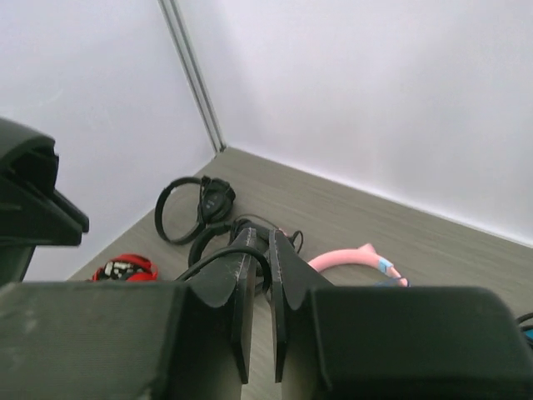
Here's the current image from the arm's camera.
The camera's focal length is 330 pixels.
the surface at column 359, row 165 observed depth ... 26.1 in
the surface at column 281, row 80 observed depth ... 25.8 in
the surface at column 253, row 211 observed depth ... 27.7 in
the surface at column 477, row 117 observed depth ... 18.3 in
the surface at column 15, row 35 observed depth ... 21.0 in
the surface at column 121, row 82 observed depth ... 26.9 in
